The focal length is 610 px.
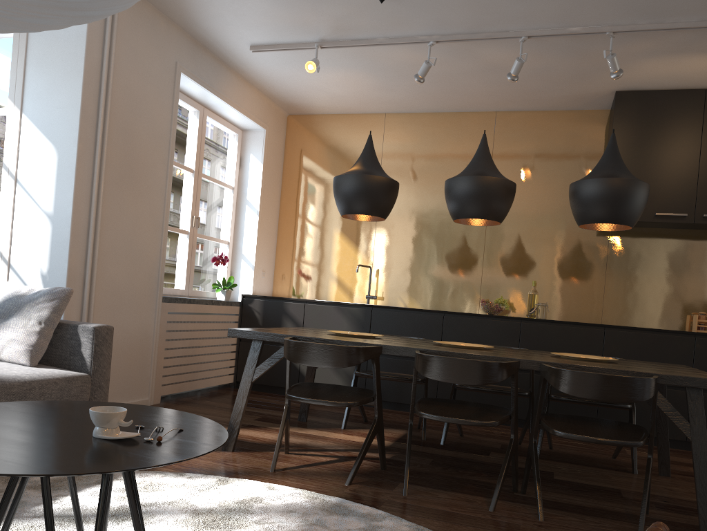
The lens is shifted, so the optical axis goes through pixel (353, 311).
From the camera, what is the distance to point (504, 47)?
14.3 ft

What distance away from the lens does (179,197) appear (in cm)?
4957

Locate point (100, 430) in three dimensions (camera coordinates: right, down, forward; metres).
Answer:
(-0.64, 0.30, 1.55)

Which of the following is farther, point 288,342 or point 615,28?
point 615,28

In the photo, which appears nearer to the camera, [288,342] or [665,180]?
[288,342]

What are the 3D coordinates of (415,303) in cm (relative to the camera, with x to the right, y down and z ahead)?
(60, -7, 591)

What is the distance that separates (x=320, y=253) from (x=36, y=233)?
9.68ft

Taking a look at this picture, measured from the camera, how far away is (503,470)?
285cm

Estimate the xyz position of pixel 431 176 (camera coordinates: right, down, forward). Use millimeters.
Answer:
(755, -1297, 5882)

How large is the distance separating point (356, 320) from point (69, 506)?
10.8ft

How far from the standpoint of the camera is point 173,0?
4.07m

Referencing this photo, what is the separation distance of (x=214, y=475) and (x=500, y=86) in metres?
3.92

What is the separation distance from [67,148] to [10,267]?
2.71 ft

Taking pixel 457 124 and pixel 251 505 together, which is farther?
pixel 457 124

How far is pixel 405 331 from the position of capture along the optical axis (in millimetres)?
5212

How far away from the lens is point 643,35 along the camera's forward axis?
400cm

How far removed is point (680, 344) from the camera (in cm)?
457

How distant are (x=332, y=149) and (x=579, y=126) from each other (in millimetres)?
2356

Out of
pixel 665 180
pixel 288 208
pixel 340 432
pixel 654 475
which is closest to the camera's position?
pixel 654 475

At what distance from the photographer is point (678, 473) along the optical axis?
380 centimetres

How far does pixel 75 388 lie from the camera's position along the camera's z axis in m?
3.01

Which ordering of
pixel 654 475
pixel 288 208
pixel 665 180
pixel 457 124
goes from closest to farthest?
pixel 654 475, pixel 665 180, pixel 457 124, pixel 288 208

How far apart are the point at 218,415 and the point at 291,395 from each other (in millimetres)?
1512
